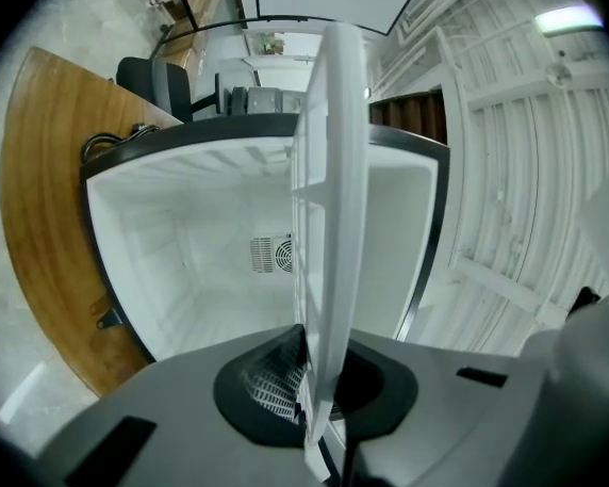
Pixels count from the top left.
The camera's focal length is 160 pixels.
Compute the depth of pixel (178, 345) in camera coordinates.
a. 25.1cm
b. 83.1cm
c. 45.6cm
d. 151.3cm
a.
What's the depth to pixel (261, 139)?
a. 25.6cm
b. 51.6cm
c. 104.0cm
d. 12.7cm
d.
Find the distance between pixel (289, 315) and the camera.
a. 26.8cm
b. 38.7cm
b.
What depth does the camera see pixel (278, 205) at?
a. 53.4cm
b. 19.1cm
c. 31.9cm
c.
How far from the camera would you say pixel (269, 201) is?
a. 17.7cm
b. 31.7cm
b.
